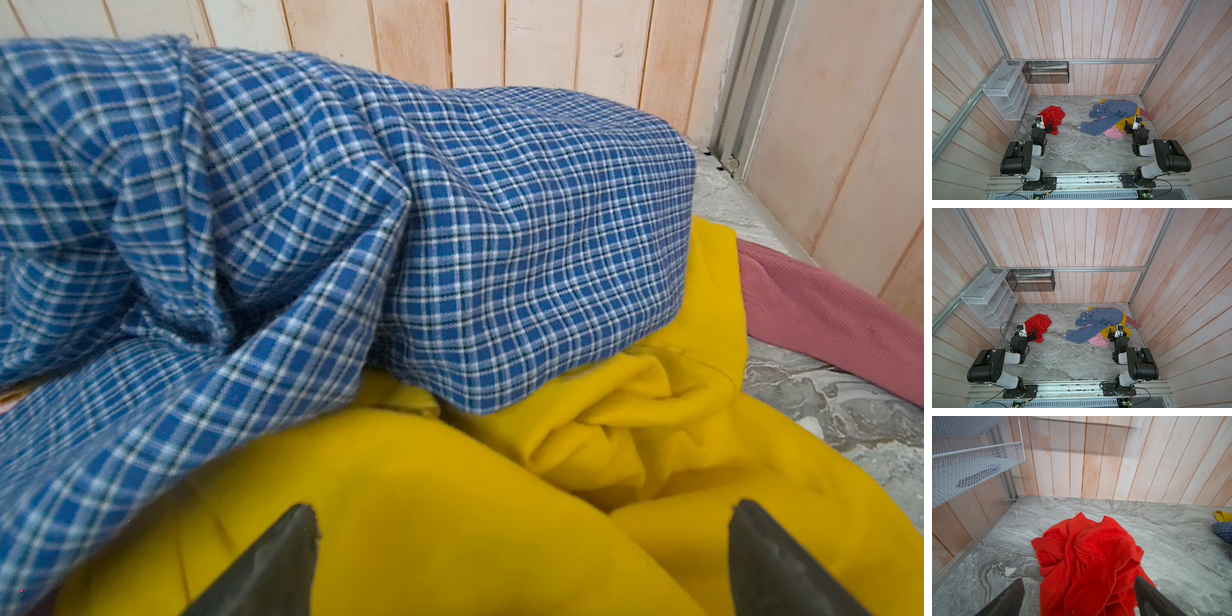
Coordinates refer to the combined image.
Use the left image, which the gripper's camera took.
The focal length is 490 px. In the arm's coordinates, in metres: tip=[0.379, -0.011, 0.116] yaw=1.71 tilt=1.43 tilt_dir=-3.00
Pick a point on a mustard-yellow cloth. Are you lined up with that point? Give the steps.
Mustard-yellow cloth: pixel (460, 580)
Spot straight below the gripper: (514, 591)
Error right in the image ≈ -0.013 m
Error up in the image ≈ 0.002 m
Image right, in the arm's axes = (cos(yaw), sin(yaw)) = (cos(1.71), sin(1.71)) = (-0.139, 0.990)
Image up, in the arm's axes = (-sin(yaw), cos(yaw)) = (-0.990, -0.139)
Move = error right × image right + error up × image up = -0.013 × (-0.139, 0.990) + 0.002 × (-0.990, -0.139) = (0.000, -0.013) m
New position = tip + move = (0.379, -0.011) + (0.000, -0.013) = (0.379, -0.024) m
Length of the move = √(0.000² + (-0.013)²) = 0.013 m
Lined up (within 0.02 m)? 0.013 < 0.02, so yes
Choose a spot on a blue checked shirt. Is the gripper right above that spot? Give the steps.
Blue checked shirt: pixel (281, 217)
Spot straight below the gripper: (514, 591)
Error right in the image ≈ -0.055 m
Error up in the image ≈ 0.051 m
Image right, in the arm's axes = (cos(yaw), sin(yaw)) = (cos(1.71), sin(1.71)) = (-0.139, 0.990)
Image up, in the arm's axes = (-sin(yaw), cos(yaw)) = (-0.990, -0.139)
Move = error right × image right + error up × image up = -0.055 × (-0.139, 0.990) + 0.051 × (-0.990, -0.139) = (-0.043, -0.062) m
New position = tip + move = (0.379, -0.011) + (-0.043, -0.062) = (0.336, -0.073) m
Length of the move = √((-0.043)² + (-0.062)²) = 0.075 m
Lined up (within 0.02 m)? 0.075 ≥ 0.02, so no
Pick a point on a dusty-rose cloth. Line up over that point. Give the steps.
Dusty-rose cloth: pixel (850, 327)
Spot straight below the gripper: (514, 591)
Error right in the image ≈ 0.182 m
Error up in the image ≈ 0.143 m
Image right, in the arm's axes = (cos(yaw), sin(yaw)) = (cos(1.71), sin(1.71)) = (-0.139, 0.990)
Image up, in the arm's axes = (-sin(yaw), cos(yaw)) = (-0.990, -0.139)
Move = error right × image right + error up × image up = 0.182 × (-0.139, 0.990) + 0.143 × (-0.990, -0.139) = (-0.167, 0.160) m
New position = tip + move = (0.379, -0.011) + (-0.167, 0.160) = (0.212, 0.149) m
Length of the move = √((-0.167)² + 0.160²) = 0.231 m
Lined up already (within 0.02 m)? 0.231 ≥ 0.02, so no
